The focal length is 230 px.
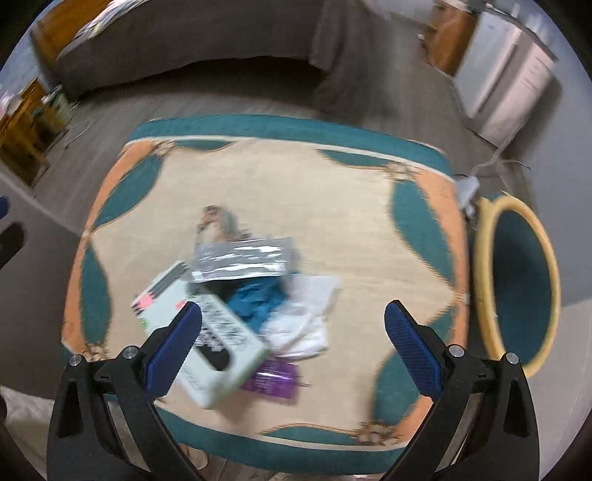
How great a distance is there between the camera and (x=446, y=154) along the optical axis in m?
0.58

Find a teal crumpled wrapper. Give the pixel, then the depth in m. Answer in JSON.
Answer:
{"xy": [259, 300], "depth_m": 0.178}

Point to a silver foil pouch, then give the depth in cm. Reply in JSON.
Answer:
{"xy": [241, 259], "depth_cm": 18.4}

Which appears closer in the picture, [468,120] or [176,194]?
[176,194]

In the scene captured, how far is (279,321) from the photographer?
0.18m

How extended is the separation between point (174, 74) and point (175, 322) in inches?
46.77

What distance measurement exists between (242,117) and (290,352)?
11.61 inches

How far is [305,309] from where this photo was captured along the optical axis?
19.0 centimetres

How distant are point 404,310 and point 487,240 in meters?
0.19

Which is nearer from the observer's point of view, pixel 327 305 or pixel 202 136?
pixel 327 305

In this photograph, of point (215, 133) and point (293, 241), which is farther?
point (215, 133)

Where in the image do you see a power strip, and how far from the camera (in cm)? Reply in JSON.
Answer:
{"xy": [468, 189], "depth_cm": 45.5}

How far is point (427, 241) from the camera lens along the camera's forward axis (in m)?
0.22

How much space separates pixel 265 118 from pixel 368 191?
0.550 feet

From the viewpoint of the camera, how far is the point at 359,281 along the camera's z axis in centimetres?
21.1

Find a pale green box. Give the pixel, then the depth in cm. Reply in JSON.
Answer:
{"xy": [207, 344], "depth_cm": 14.9}

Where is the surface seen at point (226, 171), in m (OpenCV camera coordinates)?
(-0.080, -0.085, 0.257)

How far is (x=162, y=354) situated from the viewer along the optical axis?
6.7cm

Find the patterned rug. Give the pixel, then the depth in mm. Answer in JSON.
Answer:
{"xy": [296, 192], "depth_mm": 246}

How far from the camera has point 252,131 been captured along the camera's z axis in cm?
26.9

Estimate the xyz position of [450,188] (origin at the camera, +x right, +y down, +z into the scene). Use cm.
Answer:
(21.1, -7.1, 24.5)

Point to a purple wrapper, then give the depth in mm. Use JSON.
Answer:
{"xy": [270, 381], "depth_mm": 155}

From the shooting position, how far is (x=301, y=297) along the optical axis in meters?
0.19
